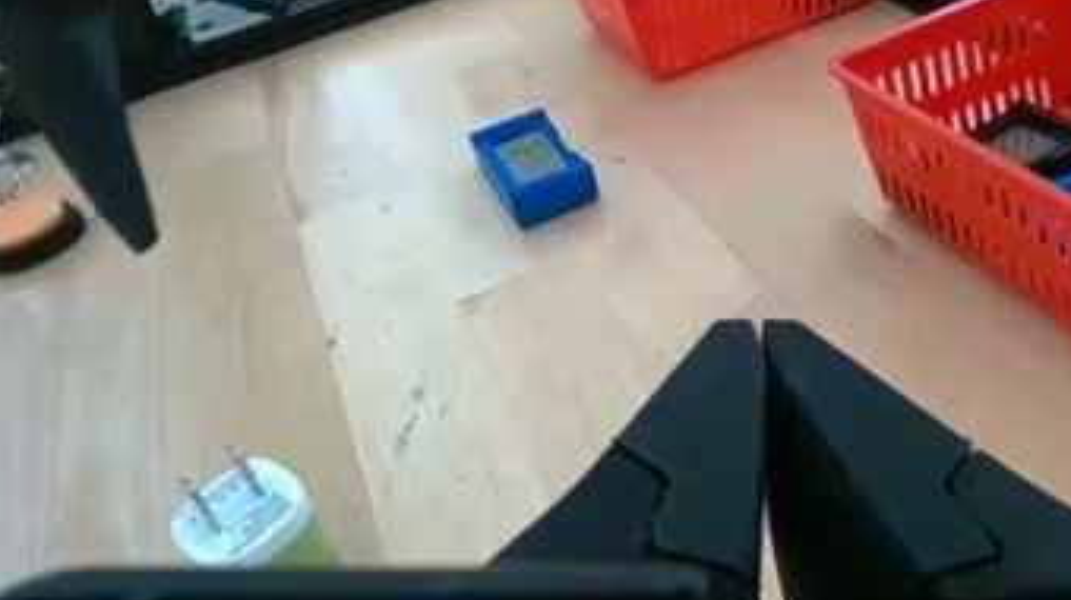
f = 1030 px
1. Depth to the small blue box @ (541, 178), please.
About 40.0 centimetres
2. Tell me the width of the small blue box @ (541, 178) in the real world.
About 3.4 centimetres
